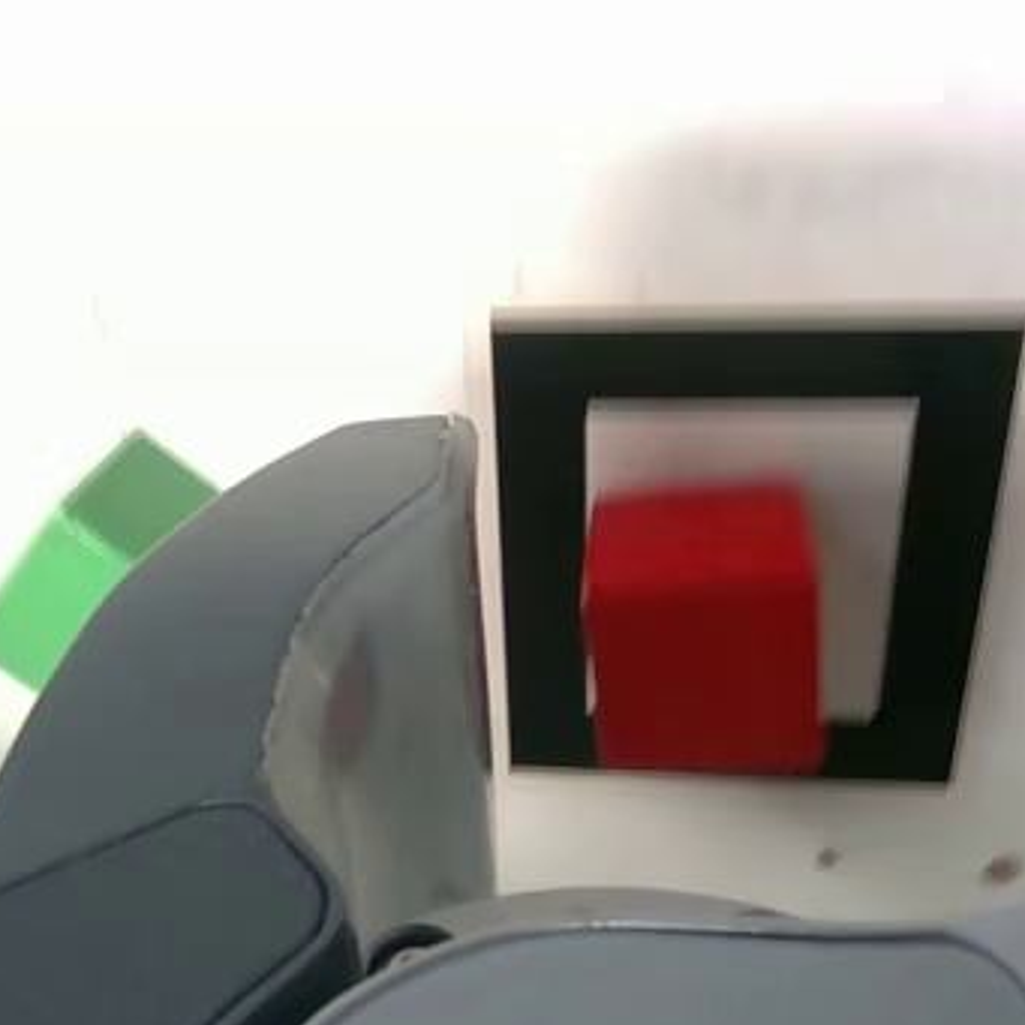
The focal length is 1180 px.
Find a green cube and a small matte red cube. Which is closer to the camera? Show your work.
Green cube: at (139, 491), depth ≈ 23.1 cm
Small matte red cube: at (698, 578), depth ≈ 20.2 cm
Compare the depths: 20.2 < 23.1
Closer: small matte red cube
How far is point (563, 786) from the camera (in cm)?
27.0
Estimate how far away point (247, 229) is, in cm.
22.2
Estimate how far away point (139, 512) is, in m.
0.23
